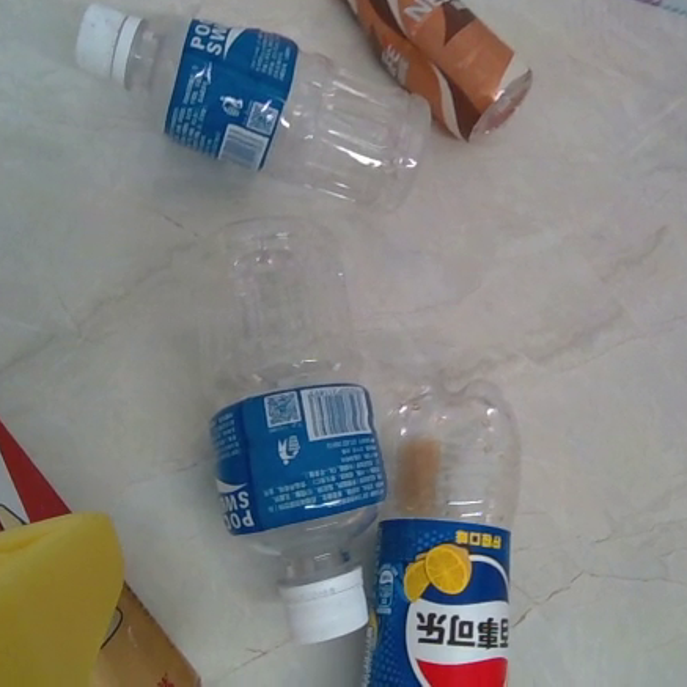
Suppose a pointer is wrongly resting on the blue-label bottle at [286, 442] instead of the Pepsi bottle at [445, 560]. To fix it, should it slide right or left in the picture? right
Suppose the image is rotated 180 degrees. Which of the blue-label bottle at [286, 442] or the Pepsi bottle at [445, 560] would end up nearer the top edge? the Pepsi bottle
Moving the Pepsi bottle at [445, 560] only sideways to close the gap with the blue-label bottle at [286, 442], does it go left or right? left
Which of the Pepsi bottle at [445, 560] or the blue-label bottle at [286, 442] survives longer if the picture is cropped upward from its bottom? the blue-label bottle
